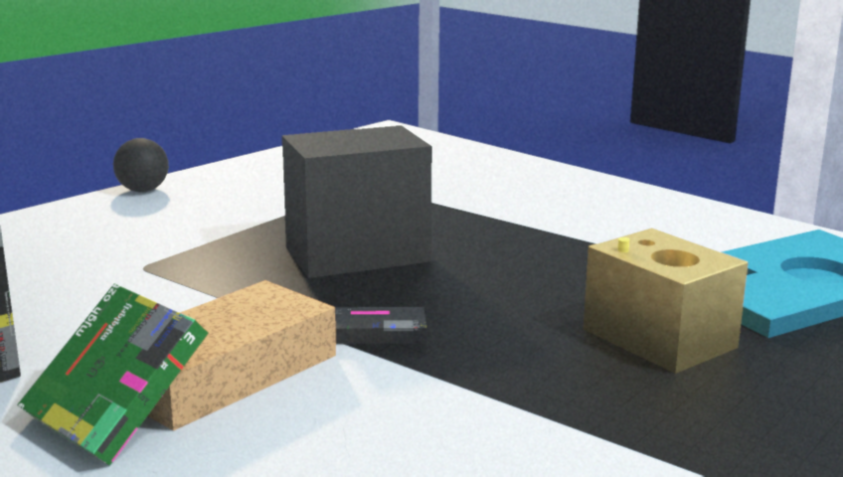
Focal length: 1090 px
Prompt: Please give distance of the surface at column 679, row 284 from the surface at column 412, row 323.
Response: Around 151 millimetres

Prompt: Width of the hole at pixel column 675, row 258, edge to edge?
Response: Around 26 millimetres

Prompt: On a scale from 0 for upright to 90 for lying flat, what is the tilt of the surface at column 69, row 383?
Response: Around 53°

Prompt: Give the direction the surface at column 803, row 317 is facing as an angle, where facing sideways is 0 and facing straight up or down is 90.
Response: Around 0°

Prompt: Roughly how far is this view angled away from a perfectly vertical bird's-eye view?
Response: Around 70°

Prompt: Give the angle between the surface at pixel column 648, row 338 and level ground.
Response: Around 90°

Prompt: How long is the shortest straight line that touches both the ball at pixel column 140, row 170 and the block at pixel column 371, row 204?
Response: Around 159 millimetres

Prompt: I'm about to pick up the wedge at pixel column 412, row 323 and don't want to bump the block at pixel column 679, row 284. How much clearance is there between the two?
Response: Around 91 millimetres

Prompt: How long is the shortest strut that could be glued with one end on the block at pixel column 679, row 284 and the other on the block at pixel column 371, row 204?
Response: Around 137 millimetres

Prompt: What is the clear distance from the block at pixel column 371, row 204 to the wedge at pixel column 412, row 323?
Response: Around 49 millimetres

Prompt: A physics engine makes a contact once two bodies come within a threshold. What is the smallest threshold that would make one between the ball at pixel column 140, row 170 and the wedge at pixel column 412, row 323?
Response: Around 262 millimetres

